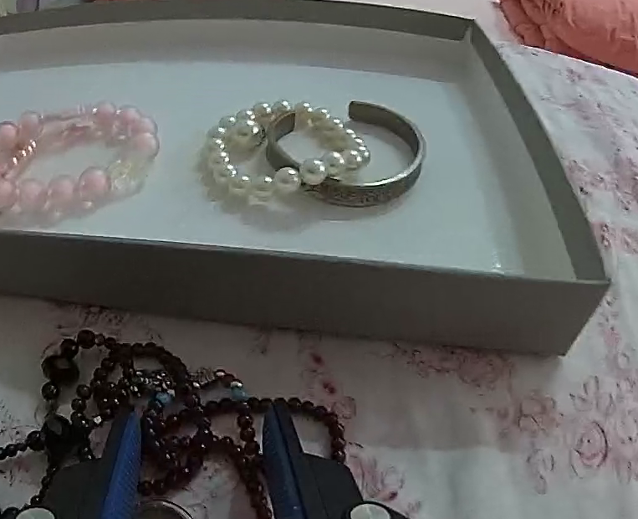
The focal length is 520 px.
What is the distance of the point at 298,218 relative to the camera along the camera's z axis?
188mm

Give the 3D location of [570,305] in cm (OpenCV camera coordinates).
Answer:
(7.3, 1.2, 13.6)

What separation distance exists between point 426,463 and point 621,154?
21.5 centimetres

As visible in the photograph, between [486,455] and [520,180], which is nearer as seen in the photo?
[486,455]

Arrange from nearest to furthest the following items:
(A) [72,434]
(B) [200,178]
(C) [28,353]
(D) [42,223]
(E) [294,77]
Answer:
1. (A) [72,434]
2. (C) [28,353]
3. (D) [42,223]
4. (B) [200,178]
5. (E) [294,77]

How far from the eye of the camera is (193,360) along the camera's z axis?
14.4 centimetres

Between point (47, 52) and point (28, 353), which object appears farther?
point (47, 52)

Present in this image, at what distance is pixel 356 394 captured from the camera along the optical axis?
0.141 m

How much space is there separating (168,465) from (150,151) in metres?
0.133

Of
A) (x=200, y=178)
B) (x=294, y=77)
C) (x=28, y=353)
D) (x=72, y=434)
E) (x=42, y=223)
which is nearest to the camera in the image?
(x=72, y=434)

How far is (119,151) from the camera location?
209mm

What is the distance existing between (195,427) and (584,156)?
0.758 ft

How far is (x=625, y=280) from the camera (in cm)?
18.3

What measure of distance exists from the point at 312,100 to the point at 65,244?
0.515ft

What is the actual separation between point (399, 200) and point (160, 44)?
181 millimetres

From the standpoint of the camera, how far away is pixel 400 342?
0.154 meters

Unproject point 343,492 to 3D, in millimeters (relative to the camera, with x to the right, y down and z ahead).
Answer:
(6, 40, 83)

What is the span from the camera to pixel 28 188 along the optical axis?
0.570 ft

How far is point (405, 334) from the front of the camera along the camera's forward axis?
0.149 meters

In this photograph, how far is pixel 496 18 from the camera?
4.109 feet

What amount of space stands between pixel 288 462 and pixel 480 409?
73 millimetres

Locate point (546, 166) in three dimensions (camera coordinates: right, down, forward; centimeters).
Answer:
(8.9, -3.6, 18.3)

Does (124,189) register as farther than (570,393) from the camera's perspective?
Yes
